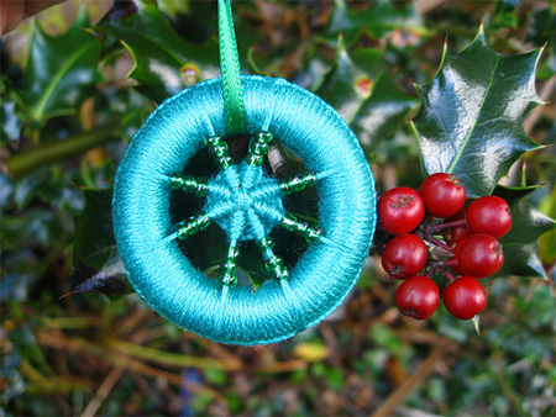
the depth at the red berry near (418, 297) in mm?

101

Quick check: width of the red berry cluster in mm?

25

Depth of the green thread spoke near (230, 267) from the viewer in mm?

103

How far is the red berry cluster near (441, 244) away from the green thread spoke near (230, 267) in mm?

42

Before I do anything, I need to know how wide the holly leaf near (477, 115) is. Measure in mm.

29

